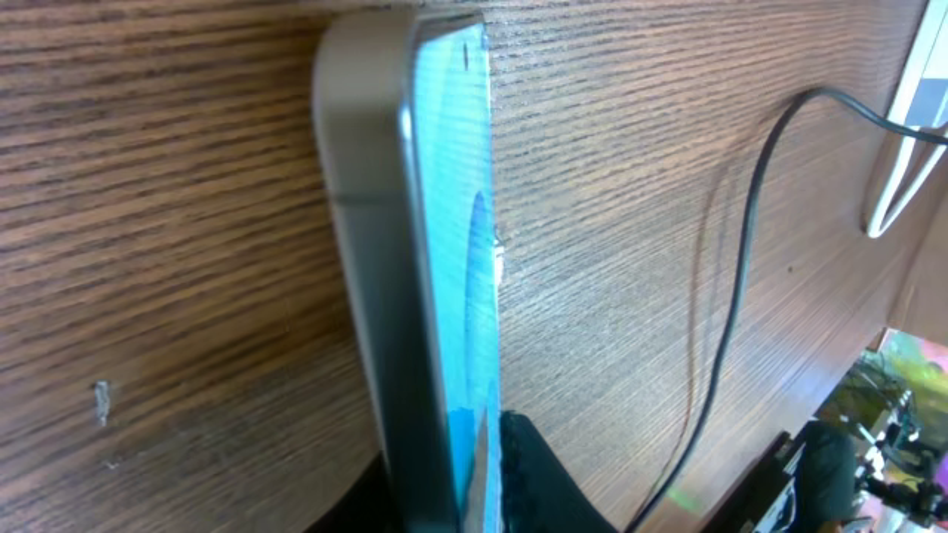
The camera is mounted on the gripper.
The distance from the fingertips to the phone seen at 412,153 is 6.4 cm.
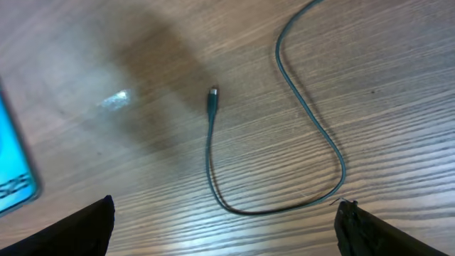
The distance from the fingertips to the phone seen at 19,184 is 13.1 cm.
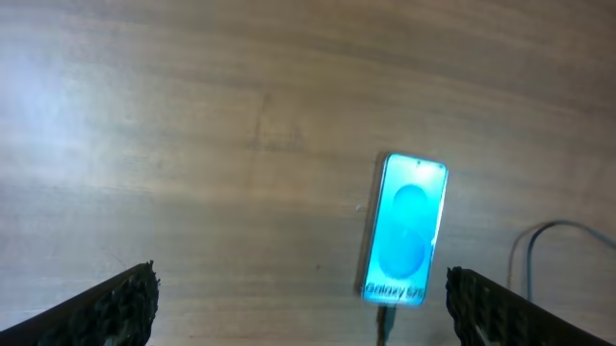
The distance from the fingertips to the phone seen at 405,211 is 23.5 cm.
